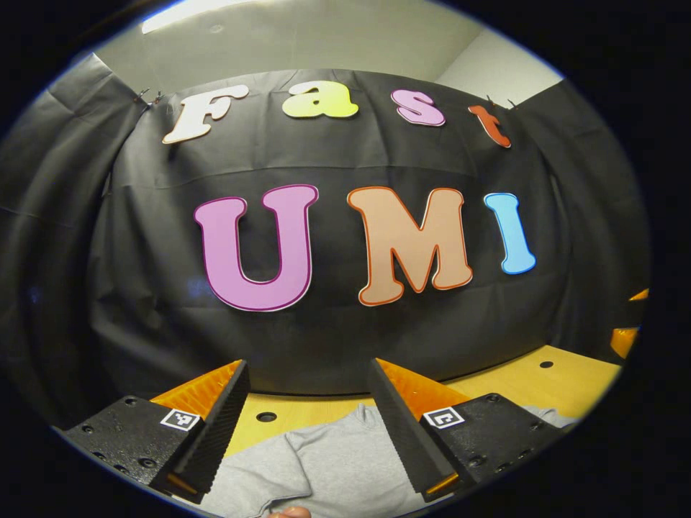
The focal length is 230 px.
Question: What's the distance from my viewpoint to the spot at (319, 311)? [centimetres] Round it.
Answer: 51 centimetres.

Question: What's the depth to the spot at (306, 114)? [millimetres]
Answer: That's 558 millimetres.

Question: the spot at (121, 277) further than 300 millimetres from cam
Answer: yes

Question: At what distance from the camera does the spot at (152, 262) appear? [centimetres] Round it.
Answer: It's roughly 45 centimetres from the lens.

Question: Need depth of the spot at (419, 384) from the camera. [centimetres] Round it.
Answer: The camera is 11 centimetres from the spot at (419, 384).

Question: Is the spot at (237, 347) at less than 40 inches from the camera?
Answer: yes

